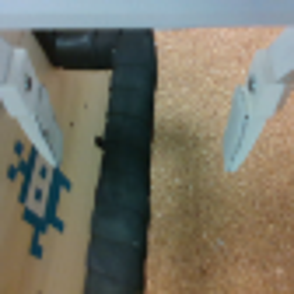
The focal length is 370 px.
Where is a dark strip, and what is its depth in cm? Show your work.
Location: (124, 166)
Edges: (104, 159), (150, 164)
Apparent span = √((150 - 104)² + (164 - 159)²) = 46 px
Actual span ≈ 2.4 cm
Distance = focal length × actual span / apparent span = 370 × 2.4 / 46 = 19.3 cm
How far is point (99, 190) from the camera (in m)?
0.187
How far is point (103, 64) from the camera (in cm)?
25.3
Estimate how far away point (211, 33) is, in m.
0.414
